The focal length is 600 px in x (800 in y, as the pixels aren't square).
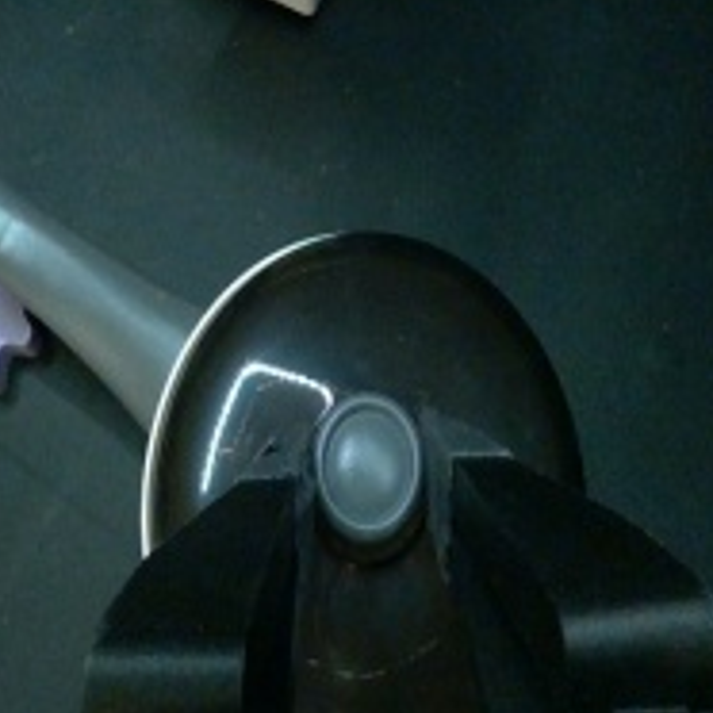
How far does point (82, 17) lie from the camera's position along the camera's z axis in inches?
8.91

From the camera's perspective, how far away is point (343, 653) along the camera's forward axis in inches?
5.07

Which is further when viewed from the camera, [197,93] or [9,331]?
[197,93]

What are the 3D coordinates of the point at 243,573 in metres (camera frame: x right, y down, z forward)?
(-0.016, 0.023, 0.083)

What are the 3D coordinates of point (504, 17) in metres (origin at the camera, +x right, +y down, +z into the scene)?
(0.056, -0.097, 0.233)

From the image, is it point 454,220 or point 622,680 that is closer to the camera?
point 622,680

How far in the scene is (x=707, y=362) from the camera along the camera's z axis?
0.200 metres

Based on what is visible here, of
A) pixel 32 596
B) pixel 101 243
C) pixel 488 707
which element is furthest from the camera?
pixel 101 243

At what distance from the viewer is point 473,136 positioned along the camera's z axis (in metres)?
0.218

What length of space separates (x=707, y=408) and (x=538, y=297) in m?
0.060

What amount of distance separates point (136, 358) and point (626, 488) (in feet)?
0.496

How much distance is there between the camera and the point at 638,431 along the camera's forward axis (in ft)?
0.633

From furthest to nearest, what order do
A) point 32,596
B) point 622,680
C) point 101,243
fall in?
point 101,243
point 32,596
point 622,680

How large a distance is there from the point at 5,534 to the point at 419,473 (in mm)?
131

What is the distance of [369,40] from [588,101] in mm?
82

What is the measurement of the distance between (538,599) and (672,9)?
0.224 metres

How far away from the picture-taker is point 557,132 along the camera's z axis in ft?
0.723

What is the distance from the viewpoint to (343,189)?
21.0cm

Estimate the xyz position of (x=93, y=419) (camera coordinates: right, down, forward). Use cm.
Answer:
(-8.2, 1.5, 18.6)

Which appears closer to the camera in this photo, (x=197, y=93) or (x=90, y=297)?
(x=90, y=297)

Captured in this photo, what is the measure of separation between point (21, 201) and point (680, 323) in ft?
0.697

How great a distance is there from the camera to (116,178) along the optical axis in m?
0.209

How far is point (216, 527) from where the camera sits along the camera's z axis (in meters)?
0.095
